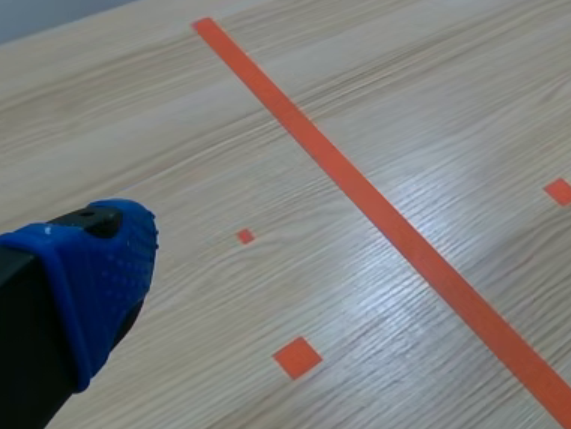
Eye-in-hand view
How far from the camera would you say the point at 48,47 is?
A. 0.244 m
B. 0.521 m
B.
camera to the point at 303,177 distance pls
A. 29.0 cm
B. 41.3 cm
B.
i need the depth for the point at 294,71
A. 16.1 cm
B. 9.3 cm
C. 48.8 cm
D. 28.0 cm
C.
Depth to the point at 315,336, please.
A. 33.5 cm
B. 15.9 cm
A.
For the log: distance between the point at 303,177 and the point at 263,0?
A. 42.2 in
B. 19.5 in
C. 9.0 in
C.
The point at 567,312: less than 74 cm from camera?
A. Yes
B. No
A.
